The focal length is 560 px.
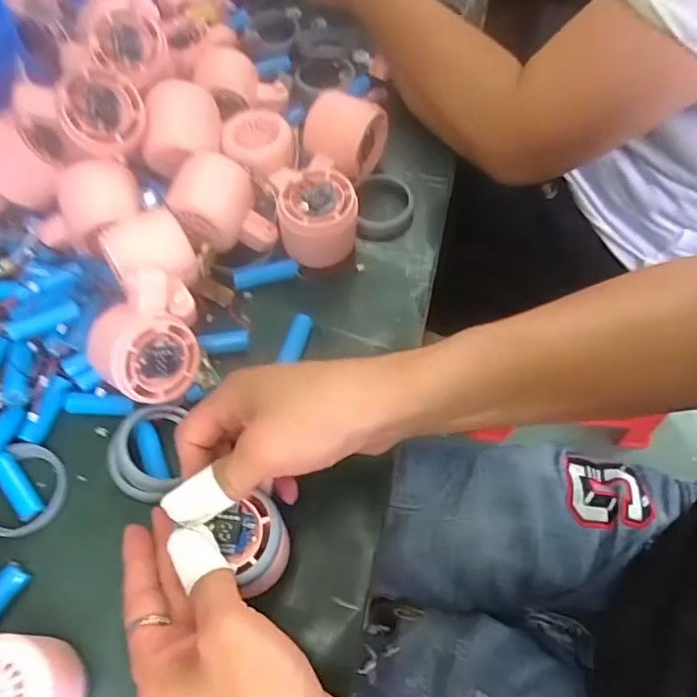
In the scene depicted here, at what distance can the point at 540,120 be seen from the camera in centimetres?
44.1

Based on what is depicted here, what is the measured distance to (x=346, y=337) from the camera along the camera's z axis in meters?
0.416

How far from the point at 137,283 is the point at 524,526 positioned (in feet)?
1.101

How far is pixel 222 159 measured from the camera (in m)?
0.415

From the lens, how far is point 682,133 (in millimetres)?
551

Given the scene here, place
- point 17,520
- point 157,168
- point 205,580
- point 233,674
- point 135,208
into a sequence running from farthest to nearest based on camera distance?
point 157,168 → point 135,208 → point 17,520 → point 205,580 → point 233,674

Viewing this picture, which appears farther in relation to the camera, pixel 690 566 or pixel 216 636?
pixel 690 566

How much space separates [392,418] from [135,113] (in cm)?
29.1

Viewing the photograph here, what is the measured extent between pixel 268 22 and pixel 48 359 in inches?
17.15

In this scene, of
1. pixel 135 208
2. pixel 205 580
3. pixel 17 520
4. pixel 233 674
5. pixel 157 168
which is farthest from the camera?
pixel 157 168

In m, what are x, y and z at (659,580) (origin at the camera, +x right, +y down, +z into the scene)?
(0.212, 0.159, 0.390)

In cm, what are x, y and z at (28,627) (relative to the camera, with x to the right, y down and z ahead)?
(-18.9, 16.5, 31.1)

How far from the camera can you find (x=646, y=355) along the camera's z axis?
30.0 centimetres

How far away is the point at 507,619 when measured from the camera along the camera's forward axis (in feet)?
1.488

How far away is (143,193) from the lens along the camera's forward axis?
0.402 m

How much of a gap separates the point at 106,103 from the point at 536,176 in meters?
0.335

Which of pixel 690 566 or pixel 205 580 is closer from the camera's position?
pixel 205 580

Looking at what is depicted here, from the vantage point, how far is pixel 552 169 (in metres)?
0.474

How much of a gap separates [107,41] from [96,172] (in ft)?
0.378

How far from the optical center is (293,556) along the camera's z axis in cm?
33.4

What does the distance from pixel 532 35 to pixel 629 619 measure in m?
0.758

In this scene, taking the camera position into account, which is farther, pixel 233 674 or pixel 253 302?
pixel 253 302

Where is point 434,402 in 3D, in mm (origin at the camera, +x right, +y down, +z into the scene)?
(43, 28, 284)
